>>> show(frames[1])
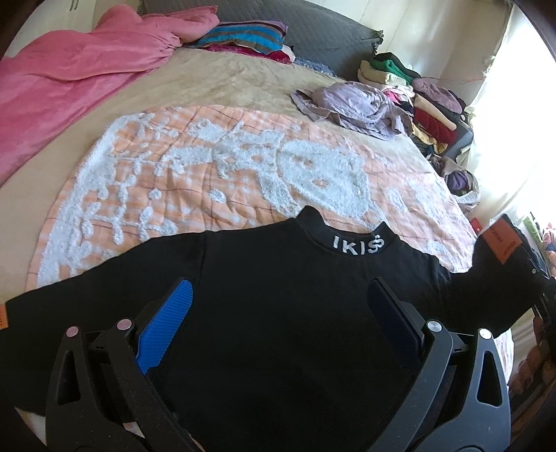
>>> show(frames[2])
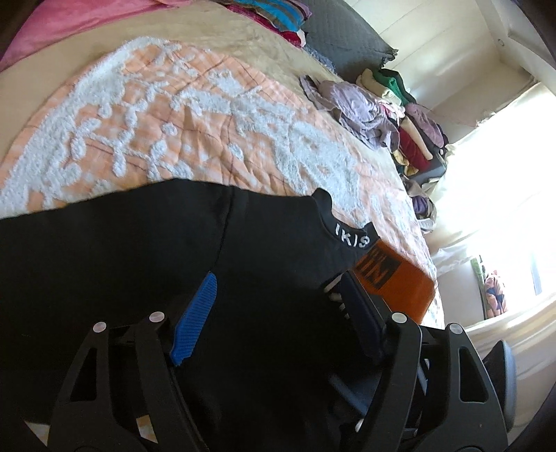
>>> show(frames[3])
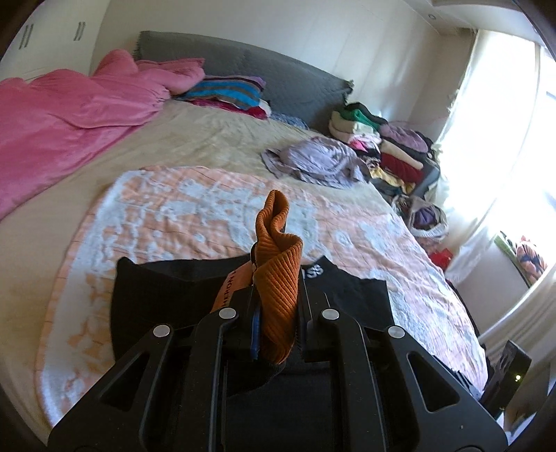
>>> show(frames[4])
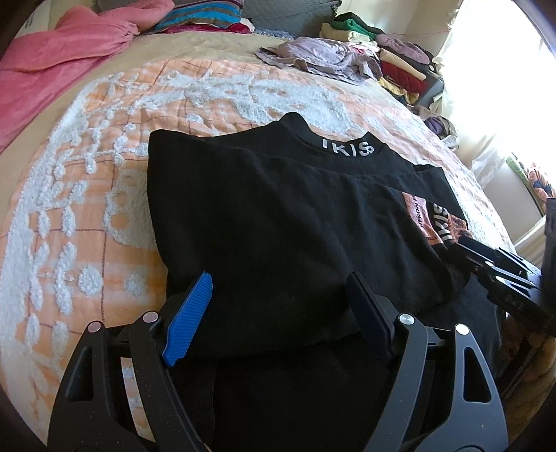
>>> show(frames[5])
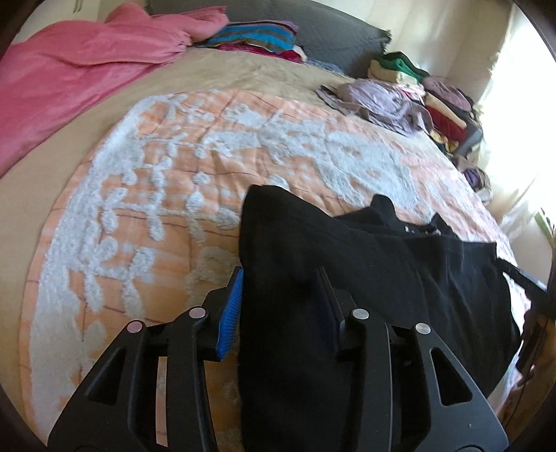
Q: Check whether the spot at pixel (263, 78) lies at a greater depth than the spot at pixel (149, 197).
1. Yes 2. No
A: 1
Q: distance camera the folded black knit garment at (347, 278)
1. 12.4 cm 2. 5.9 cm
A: 1
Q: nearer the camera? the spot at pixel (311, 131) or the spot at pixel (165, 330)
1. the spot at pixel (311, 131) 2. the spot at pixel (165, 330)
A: 2
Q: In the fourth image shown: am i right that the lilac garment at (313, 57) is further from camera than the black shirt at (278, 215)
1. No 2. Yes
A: 2
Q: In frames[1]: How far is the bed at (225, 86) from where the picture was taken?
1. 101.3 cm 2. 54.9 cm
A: 2
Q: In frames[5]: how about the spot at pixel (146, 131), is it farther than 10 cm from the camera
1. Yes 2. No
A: 1
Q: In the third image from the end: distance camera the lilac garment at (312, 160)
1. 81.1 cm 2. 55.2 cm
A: 1
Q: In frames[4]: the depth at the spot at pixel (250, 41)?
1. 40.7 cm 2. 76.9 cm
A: 2
